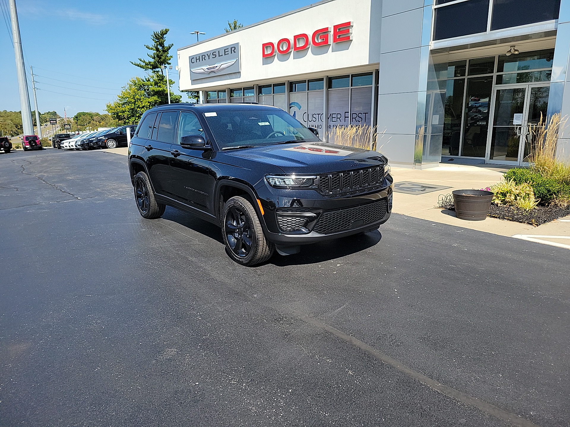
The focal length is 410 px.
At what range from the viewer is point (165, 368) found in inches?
116

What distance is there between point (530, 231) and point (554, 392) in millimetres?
4211

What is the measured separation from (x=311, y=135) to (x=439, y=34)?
8.45 m

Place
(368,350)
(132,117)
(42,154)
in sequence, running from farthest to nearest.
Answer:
(132,117), (42,154), (368,350)

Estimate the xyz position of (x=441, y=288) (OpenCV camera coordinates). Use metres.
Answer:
(1.59, 0.76, 4.19)

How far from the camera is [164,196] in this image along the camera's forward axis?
6633 mm

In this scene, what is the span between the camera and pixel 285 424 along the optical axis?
2.38m

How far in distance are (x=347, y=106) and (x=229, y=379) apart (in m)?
16.6

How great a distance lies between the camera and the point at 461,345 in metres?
3.16

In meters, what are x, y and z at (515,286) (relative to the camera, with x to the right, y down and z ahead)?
(2.36, 0.75, 4.22)

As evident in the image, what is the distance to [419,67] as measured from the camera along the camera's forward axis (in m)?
12.7

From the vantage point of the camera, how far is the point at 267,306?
12.7ft

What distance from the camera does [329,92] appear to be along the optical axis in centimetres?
1878

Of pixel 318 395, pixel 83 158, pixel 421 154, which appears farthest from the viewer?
pixel 83 158

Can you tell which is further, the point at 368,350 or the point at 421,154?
the point at 421,154

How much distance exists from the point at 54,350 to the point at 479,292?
381 centimetres

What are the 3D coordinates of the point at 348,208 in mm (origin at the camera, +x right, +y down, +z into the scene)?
(695, -50, 4539)

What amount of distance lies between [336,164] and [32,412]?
3373 millimetres

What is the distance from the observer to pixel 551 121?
333 inches

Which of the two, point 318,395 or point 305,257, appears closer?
point 318,395

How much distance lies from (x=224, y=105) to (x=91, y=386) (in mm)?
4248

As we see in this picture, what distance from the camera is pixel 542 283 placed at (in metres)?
4.29
